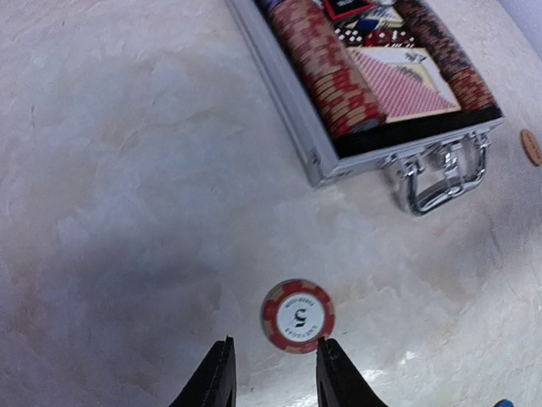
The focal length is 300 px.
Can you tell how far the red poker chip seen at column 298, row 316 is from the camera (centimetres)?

15.2

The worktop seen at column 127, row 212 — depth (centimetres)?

14.7

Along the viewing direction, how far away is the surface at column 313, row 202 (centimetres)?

17.4

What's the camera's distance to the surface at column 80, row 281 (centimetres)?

13.0

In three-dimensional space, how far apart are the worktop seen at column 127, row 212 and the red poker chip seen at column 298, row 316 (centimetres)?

10.7

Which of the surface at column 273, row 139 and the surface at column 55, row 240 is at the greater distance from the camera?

surface at column 273, row 139

